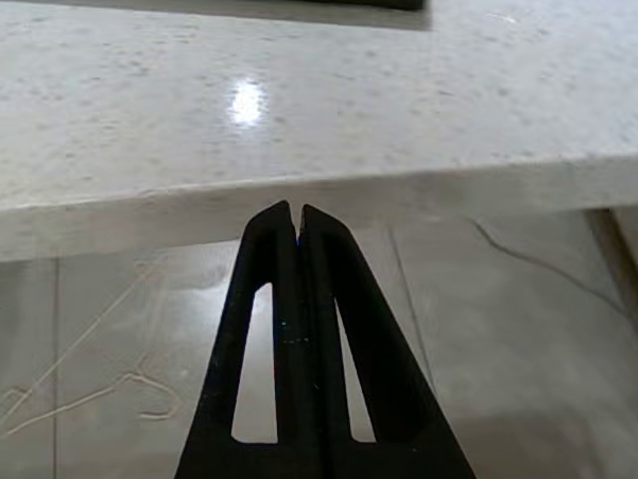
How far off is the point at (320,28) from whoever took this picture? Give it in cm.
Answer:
The camera is 32.6 cm from the point at (320,28).
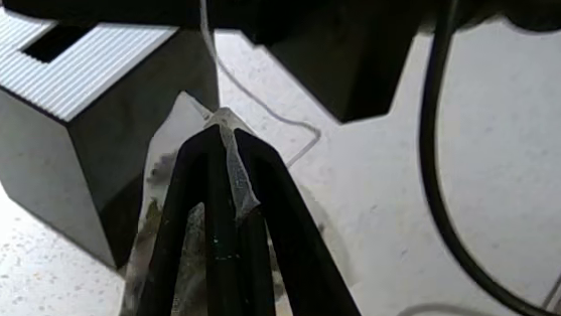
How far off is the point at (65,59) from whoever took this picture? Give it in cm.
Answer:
The camera is 39.1 cm from the point at (65,59).
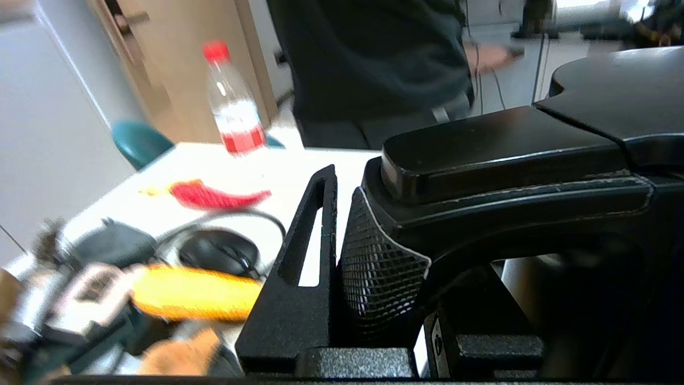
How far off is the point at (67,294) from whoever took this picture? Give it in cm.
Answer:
The camera is 33.8 cm from the point at (67,294).
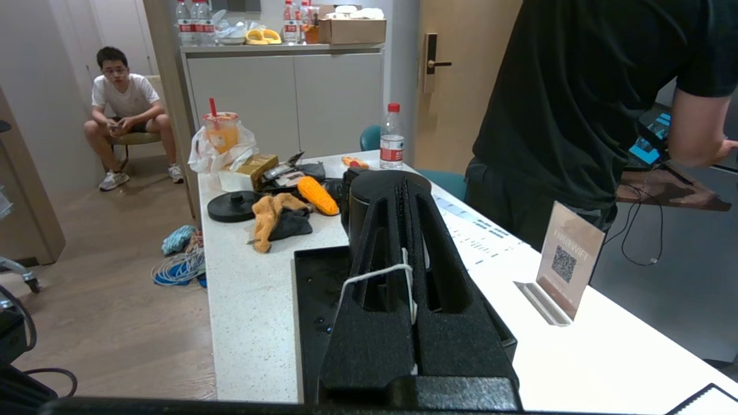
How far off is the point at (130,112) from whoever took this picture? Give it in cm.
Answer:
The camera is 307.3 cm from the point at (130,112).
